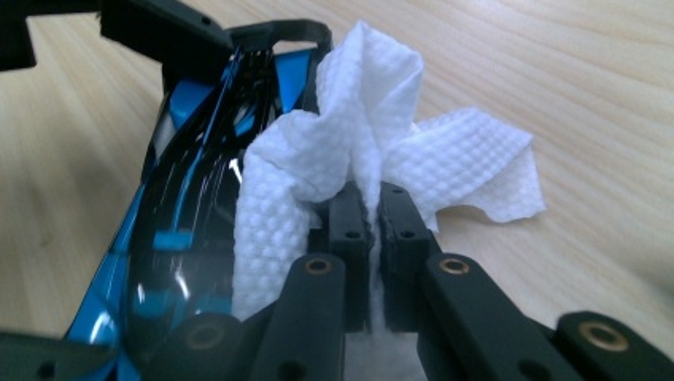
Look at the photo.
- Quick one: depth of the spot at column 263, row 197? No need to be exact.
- 74 millimeters.
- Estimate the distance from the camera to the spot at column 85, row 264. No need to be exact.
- 131 millimeters.
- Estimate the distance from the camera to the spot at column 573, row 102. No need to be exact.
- 124 millimeters.
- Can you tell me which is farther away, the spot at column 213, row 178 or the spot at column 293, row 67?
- The spot at column 293, row 67.
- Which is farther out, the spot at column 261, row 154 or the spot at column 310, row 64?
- The spot at column 310, row 64.
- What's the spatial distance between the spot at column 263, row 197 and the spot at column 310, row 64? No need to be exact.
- 63 millimeters.
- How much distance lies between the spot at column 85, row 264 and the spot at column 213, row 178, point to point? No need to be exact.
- 79 millimeters.
